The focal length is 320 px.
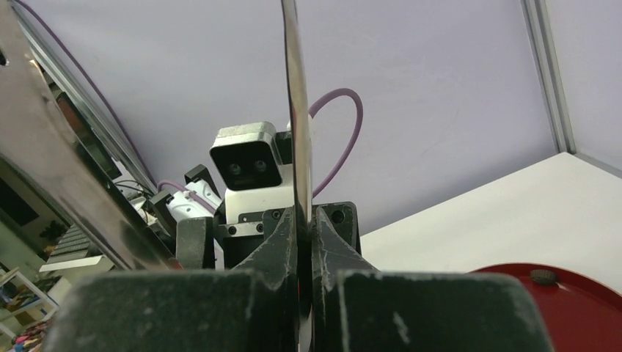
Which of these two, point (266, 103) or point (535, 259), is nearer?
point (535, 259)

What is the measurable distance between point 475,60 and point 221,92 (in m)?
0.604

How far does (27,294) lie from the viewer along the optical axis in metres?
3.447

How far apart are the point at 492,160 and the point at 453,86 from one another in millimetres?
236

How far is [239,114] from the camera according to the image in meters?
0.798

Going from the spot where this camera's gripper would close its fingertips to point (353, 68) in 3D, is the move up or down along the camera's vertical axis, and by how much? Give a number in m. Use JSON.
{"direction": "up", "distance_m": 0.272}

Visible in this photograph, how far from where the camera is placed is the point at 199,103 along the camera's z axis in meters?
0.787

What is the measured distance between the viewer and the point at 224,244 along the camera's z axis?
0.213 m

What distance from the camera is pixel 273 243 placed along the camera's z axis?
9.7 centimetres

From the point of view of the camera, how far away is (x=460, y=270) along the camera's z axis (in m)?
0.632

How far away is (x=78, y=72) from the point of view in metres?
0.766

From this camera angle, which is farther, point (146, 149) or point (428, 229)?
point (146, 149)

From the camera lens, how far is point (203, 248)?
192mm

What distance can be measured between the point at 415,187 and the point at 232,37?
60.1 centimetres

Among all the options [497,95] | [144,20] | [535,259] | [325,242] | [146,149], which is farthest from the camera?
[146,149]

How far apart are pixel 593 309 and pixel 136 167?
0.982 m

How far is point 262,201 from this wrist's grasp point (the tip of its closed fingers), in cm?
8.1

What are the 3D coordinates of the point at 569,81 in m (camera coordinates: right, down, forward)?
(0.570, -0.211, 0.688)

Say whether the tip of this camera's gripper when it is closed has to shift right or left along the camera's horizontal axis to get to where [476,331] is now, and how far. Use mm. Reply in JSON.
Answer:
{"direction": "right", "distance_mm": 18}

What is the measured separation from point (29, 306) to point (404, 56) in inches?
174.22

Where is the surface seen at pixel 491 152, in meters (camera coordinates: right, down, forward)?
(0.475, -0.063, 0.824)

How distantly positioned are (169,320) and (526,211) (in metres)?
0.811

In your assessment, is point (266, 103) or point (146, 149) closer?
point (266, 103)

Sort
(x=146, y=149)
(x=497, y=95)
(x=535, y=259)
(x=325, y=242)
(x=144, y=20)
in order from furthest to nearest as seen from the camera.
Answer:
(x=146, y=149) → (x=497, y=95) → (x=144, y=20) → (x=535, y=259) → (x=325, y=242)

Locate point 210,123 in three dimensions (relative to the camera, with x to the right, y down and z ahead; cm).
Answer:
(-25.2, -13.7, 81.0)

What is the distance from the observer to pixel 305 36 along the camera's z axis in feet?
2.351

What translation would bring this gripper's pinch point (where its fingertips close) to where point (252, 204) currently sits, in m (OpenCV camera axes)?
(-0.038, 0.003, 0.075)
